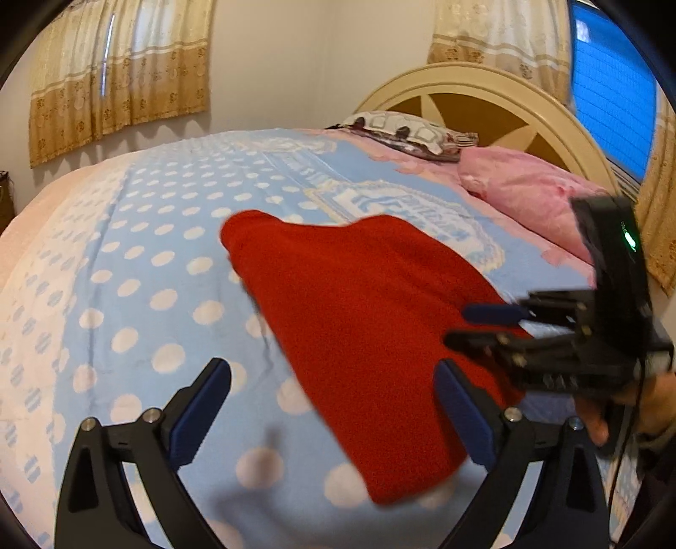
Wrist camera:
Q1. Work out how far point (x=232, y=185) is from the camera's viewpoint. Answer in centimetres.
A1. approx. 43.6 centimetres

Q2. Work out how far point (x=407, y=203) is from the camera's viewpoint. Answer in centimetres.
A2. approx. 46.1 centimetres

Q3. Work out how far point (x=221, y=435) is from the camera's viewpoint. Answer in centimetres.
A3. approx. 13.8 centimetres

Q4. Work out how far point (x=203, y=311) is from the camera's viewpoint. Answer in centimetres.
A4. approx. 21.7 centimetres

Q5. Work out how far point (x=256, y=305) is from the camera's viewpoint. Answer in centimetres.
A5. approx. 23.2 centimetres

